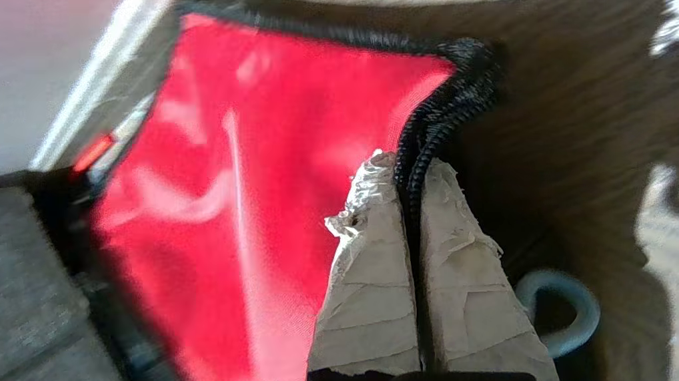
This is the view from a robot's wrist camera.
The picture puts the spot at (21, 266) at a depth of 65 cm.
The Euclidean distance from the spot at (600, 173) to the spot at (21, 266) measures 75 cm.
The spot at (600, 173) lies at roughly 22 cm from the camera.
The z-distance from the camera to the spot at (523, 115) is 24 cm.
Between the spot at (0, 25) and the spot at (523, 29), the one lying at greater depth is the spot at (0, 25).
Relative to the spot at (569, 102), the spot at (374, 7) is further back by 6 cm.
